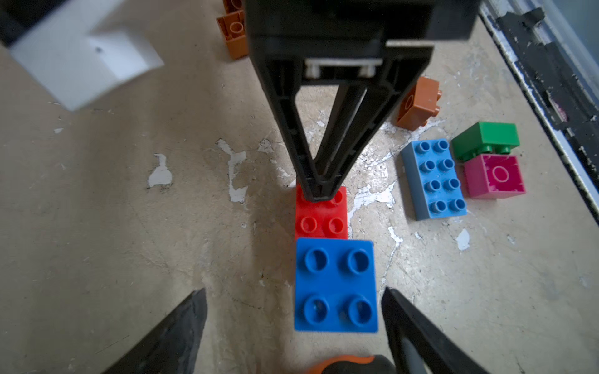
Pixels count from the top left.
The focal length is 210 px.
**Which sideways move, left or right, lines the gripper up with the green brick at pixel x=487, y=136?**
Right

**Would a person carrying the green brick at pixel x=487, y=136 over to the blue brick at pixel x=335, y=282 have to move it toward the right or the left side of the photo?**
Left

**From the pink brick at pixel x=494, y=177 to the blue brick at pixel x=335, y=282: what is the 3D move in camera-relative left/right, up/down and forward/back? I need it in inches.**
5.9 inches to the left, then 1.6 inches down, then 3.6 inches back

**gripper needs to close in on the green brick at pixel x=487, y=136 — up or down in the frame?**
Up

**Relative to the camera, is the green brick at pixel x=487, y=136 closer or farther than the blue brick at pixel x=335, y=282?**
Farther

